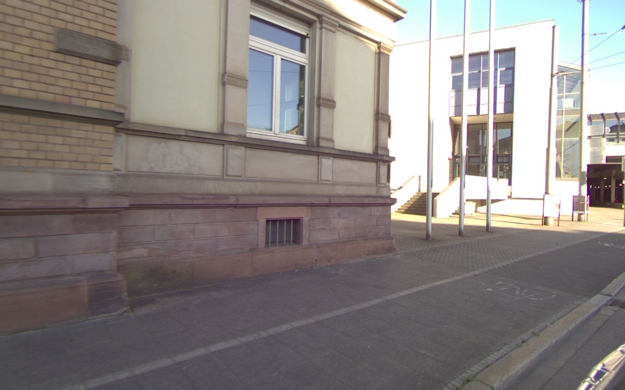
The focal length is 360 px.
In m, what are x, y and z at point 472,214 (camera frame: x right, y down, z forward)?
(8.66, 0.99, 19.11)

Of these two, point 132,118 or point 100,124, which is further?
point 132,118

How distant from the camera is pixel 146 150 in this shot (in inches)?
179

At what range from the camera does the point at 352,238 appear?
687cm

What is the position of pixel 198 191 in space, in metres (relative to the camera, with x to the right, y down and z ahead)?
(-1.57, -0.05, 4.93)

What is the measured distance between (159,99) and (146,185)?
1.11 metres

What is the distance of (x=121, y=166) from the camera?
4350 millimetres

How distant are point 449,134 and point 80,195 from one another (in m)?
23.7

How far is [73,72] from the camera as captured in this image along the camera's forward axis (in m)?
3.57

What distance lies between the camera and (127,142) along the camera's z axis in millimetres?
4405

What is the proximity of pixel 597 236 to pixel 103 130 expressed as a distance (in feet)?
44.1

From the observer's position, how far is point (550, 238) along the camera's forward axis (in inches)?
408

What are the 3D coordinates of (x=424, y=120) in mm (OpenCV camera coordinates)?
(7725, -4993, 24447)

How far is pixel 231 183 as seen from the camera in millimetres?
5253

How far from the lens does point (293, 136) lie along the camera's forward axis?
637 centimetres

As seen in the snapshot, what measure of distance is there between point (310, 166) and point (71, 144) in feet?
11.7

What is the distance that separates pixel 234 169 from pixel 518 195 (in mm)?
21704

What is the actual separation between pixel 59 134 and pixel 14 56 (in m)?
0.73

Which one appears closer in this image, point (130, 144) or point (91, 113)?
point (91, 113)

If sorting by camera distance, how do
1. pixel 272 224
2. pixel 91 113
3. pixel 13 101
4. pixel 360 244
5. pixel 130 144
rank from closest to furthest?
1. pixel 13 101
2. pixel 91 113
3. pixel 130 144
4. pixel 272 224
5. pixel 360 244

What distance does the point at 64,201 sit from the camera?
347 cm

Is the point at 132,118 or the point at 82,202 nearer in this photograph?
the point at 82,202

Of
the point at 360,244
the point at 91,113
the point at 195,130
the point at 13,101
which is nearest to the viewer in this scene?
the point at 13,101
